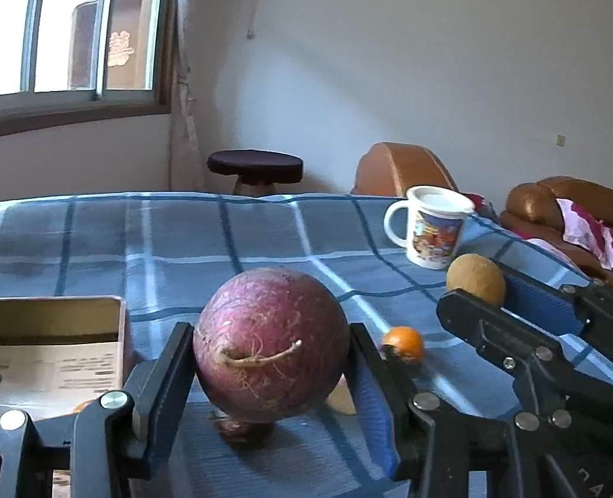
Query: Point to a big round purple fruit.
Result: [270, 344]
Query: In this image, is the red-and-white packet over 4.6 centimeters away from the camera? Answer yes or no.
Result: Not in this picture.
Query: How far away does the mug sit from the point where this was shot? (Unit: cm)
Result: 46.6 centimeters.
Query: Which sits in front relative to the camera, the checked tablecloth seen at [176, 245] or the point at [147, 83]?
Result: The checked tablecloth seen at [176, 245].
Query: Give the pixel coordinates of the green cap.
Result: Green cap not visible.
